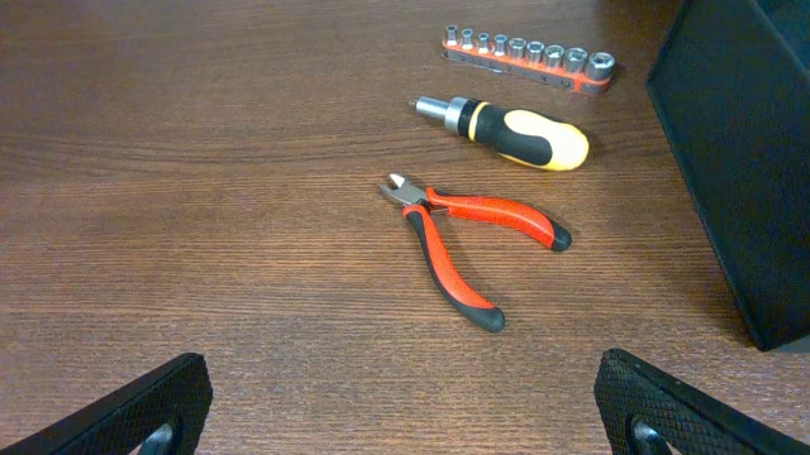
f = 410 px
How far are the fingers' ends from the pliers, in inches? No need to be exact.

6 inches

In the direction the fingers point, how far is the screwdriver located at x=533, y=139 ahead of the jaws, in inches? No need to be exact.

6 inches

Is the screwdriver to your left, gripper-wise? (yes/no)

no

